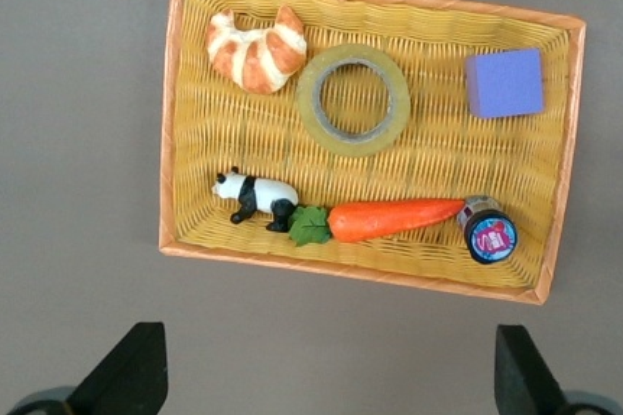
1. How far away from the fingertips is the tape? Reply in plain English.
Something like 40.6 centimetres.
